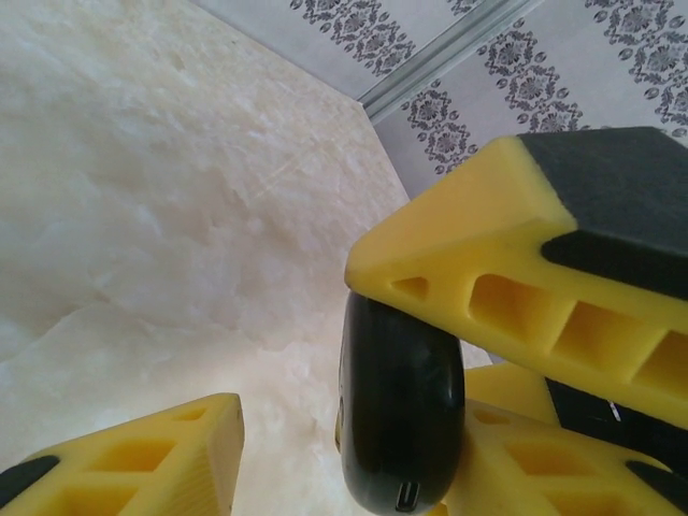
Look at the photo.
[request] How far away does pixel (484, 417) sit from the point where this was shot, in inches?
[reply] 3.1 in or so.
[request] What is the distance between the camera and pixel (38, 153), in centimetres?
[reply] 17.8 cm.
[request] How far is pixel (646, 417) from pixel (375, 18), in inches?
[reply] Around 21.0 in, point to point.
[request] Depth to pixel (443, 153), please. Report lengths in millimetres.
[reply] Somewhere near 642 mm.
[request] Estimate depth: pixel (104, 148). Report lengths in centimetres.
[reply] The depth is 20.7 cm.
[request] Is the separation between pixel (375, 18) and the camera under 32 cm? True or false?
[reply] false
